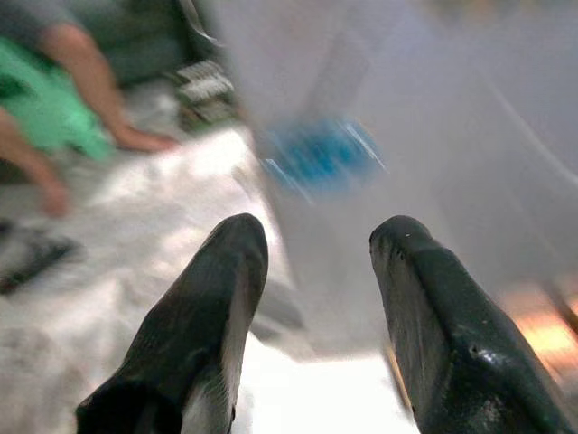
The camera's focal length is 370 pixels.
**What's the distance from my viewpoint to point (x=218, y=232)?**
8.7 cm

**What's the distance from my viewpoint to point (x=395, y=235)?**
8.5 cm

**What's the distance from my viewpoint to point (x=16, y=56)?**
97.3 cm

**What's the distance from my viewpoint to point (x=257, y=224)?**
9.5 cm

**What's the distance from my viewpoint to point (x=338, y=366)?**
83.8 cm

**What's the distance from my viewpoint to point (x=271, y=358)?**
87.1 cm

